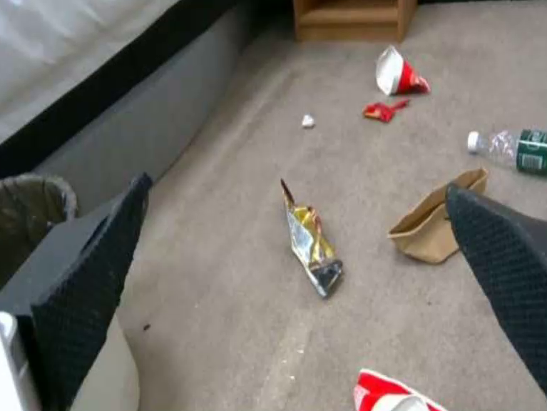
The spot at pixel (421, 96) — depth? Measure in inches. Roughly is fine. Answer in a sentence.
The distance between the lens and the spot at pixel (421, 96) is 36 inches.
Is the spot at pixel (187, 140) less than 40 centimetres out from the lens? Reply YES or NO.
NO
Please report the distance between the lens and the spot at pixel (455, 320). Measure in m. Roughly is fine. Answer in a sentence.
Seen from the camera, the spot at pixel (455, 320) lies at a depth of 0.51 metres.
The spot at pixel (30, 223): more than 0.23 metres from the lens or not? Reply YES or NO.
YES
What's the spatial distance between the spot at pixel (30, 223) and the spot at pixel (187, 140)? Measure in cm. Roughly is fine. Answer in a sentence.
The vector from the spot at pixel (30, 223) to the spot at pixel (187, 140) has a length of 54 centimetres.
